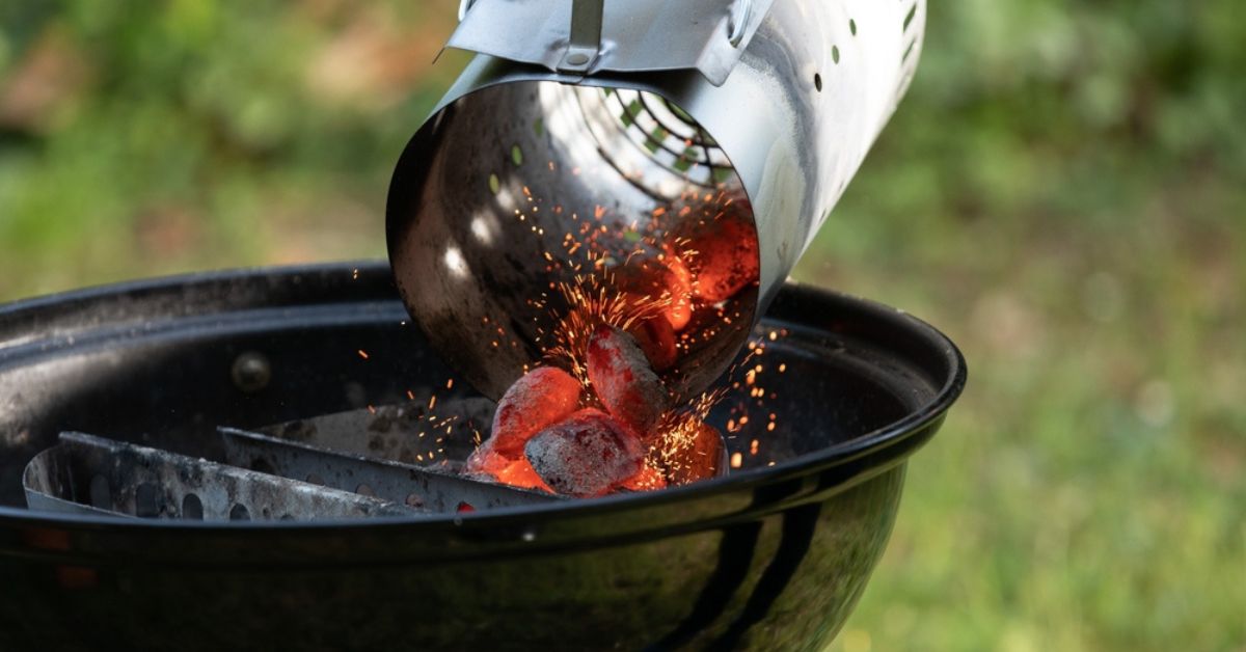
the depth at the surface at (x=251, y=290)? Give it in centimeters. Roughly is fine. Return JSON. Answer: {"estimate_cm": 127}
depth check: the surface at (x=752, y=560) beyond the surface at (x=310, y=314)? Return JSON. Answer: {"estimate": false}
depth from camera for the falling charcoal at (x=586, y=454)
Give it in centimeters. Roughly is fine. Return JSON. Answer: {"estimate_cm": 110}
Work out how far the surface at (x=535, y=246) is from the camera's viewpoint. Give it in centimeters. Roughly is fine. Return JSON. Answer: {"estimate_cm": 121}
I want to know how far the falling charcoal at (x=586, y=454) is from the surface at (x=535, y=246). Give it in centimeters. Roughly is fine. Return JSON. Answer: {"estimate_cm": 15}
